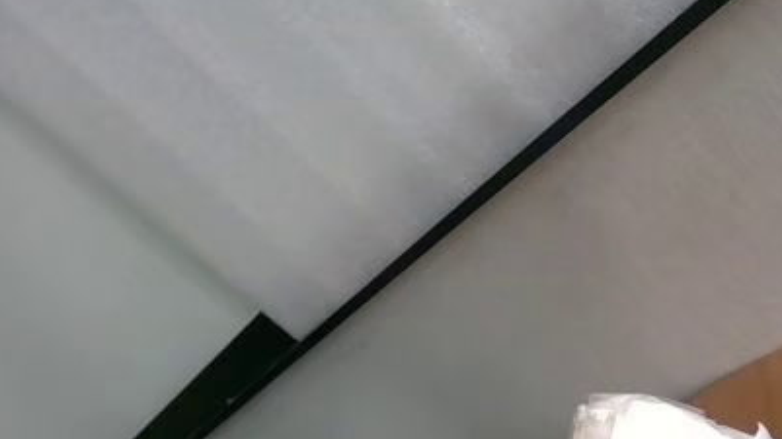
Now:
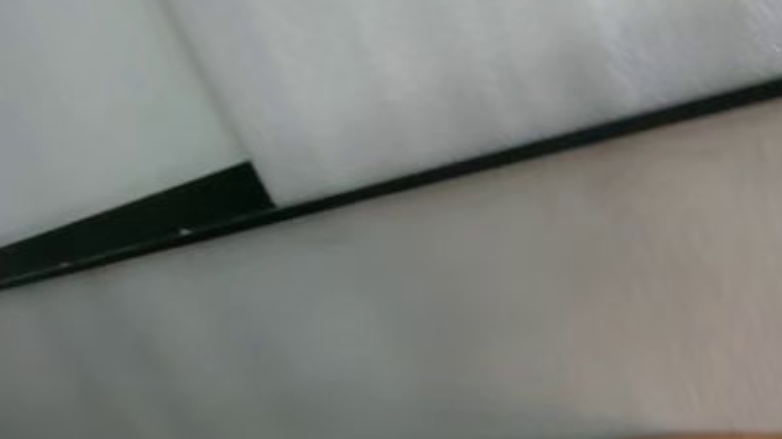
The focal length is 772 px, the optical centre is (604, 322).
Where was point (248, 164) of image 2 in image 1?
[261, 315]
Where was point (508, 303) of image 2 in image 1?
[523, 334]
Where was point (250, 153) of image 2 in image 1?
[259, 304]
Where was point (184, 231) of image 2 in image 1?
[230, 399]
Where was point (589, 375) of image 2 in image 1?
[618, 365]
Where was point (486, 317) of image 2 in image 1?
[511, 355]
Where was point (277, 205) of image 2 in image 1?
[299, 339]
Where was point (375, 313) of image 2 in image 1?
[417, 396]
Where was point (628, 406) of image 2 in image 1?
[663, 377]
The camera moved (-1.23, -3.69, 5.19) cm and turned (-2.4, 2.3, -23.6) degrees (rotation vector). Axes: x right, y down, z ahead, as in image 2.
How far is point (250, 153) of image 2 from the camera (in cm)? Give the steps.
In image 1: (259, 304)
Lens distortion: small
Without the rotation = (259, 304) rotated by (2.4, -2.3, 23.6) degrees = (264, 125)
Disparity in y = 125 - 153 = -28 px
Pixels from centre = 125 - 322 = -197 px
Depth = (focal length * move down - pixels from centre * move ahead) / disparity = (772 * (-3.69) - (-197) * 5.19) / (-28) = (-2848.68 - (-1022.43)) / (-28) = -1826.25 / (-28) = 65.2 cm
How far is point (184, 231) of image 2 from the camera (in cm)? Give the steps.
In image 1: (230, 399)
Lens distortion: small
Without the rotation = (230, 399) rotated by (2.4, -2.3, 23.6) degrees = (198, 203)
Disparity in y = 203 - 231 = -28 px
Pixels from centre = 203 - 322 = -119 px
Depth = (focal length * move down - pixels from centre * move ahead) / disparity = (772 * (-3.69) - (-119) * 5.19) / (-28) = (-2848.68 - (-617.61)) / (-28) = -2231.07 / (-28) = 79.7 cm
